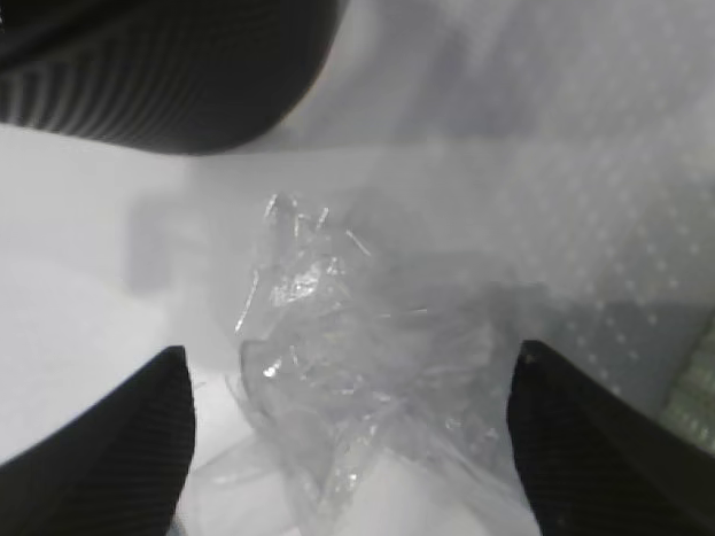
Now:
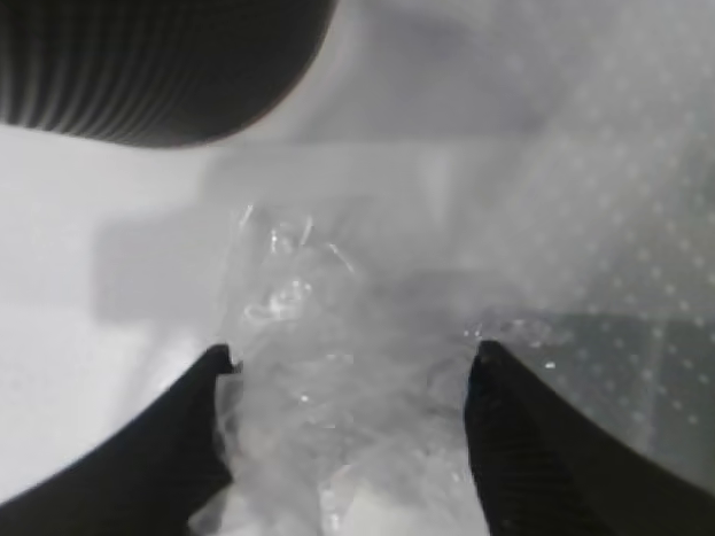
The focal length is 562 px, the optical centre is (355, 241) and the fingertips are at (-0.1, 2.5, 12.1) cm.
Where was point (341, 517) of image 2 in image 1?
[359, 476]
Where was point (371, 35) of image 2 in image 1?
[377, 38]
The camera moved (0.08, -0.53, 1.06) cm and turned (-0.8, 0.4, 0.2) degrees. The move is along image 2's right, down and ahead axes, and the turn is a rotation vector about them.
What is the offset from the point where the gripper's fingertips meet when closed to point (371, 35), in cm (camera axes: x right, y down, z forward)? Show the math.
Same point in image 1: (377, 38)
Lens distortion: small
Corrected for the turn = (377, 38) rotated by (0.8, -0.4, -0.2) degrees = (372, 29)
Parallax in y = 29 - 35 = -6 px, too small to triangulate
Depth ~ 12.5 cm
Right of the camera = (x - centre x) * depth / focal length = (371 - 355) * 12.5 / 562 = 0.4 cm
Down from the camera = (y - centre y) * depth / focal length = (35 - 241) * 12.5 / 562 = -4.6 cm
Offset = (right, down, depth) - fingertips = (0.4, -4.6, 12.5) - (-0.1, 2.5, 12.1) = (0.5, -7.1, 0.4) cm
If I closed now, would that point be between the fingertips? no
